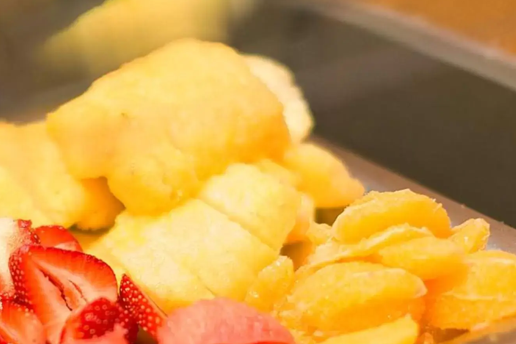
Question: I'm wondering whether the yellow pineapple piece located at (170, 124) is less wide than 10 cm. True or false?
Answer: True

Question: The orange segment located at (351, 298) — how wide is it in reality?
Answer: roughly 2.7 cm

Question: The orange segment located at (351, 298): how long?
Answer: About 5.7 cm.

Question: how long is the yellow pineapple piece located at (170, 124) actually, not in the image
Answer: It's about 9.9 cm long.

